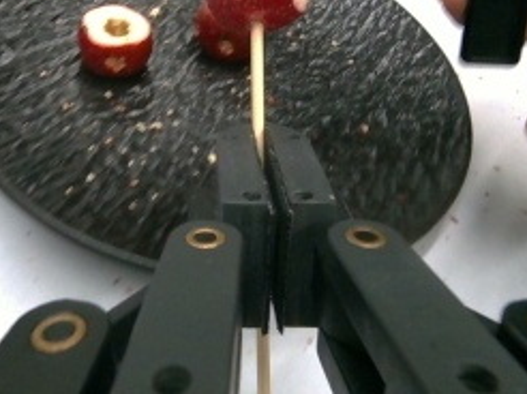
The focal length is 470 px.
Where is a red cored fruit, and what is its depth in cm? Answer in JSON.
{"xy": [116, 28], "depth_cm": 18.8}
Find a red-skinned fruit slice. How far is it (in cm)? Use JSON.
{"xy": [223, 43], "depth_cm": 19.9}
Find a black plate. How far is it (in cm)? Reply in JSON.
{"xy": [91, 144], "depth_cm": 15.9}
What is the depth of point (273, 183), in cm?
8.3
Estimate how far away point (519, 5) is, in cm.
14.3
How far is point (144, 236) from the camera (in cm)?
13.2
